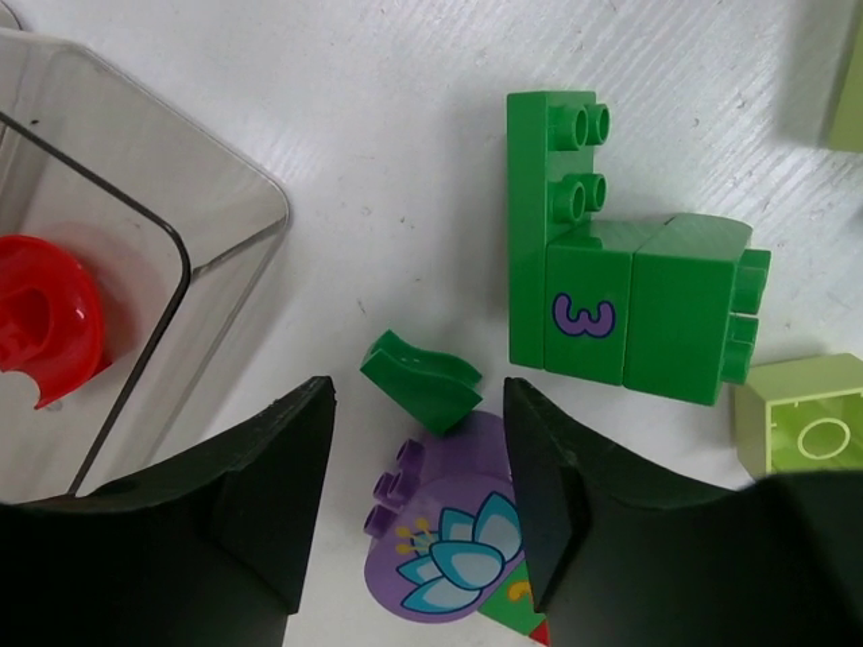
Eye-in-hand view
<question>Distance of the small green brick at (699,279) from the gripper fingertips? Measure in m. Answer in JSON.</question>
<answer>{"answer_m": 0.079}</answer>
